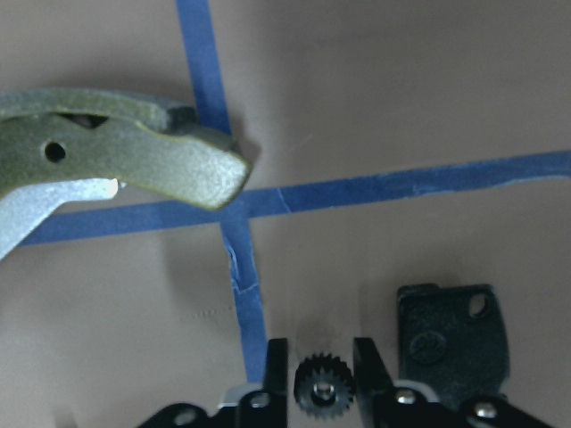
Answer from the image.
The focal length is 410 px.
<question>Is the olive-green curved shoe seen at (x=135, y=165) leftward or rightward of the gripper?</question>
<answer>Left</answer>
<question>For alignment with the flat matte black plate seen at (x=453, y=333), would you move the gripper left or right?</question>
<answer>Right</answer>
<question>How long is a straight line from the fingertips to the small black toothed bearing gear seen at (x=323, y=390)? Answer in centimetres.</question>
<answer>~1.2 cm</answer>
